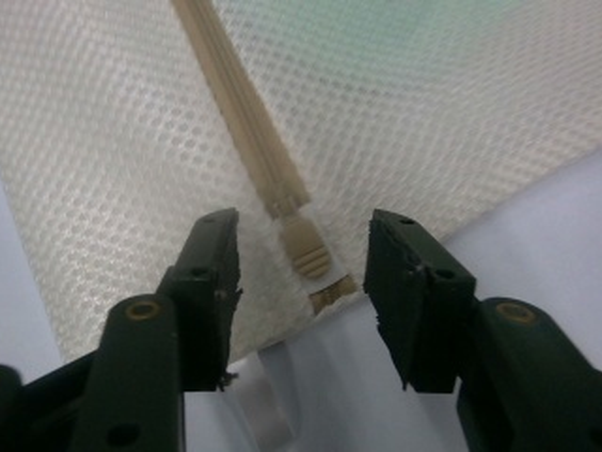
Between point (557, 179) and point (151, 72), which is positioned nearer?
point (151, 72)

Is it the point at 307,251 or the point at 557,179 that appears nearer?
the point at 307,251

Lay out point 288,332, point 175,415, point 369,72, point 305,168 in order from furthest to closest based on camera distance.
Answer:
point 369,72
point 305,168
point 288,332
point 175,415

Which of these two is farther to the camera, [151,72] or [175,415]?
[151,72]

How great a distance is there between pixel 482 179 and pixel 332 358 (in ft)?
0.249

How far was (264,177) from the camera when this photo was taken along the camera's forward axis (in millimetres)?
109

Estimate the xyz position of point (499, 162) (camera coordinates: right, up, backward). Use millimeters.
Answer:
(65, 21, -142)

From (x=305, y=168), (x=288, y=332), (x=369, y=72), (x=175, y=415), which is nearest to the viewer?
(x=175, y=415)

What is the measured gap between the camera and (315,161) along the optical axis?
0.126m

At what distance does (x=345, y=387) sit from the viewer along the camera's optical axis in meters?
0.129

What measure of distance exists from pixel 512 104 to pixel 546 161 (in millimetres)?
23

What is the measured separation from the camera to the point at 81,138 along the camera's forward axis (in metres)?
0.118

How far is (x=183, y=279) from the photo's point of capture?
7.0cm

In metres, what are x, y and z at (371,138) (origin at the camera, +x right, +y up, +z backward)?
(0.022, 0.028, -0.132)

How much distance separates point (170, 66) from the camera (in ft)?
0.399

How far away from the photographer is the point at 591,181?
0.157 meters

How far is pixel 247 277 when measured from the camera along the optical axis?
10.4 centimetres

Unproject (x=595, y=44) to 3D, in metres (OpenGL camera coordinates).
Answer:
(0.109, 0.068, -0.163)

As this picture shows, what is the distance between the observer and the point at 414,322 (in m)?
0.075

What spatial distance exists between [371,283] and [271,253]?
0.026m

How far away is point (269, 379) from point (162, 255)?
54mm

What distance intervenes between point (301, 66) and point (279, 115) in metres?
0.020
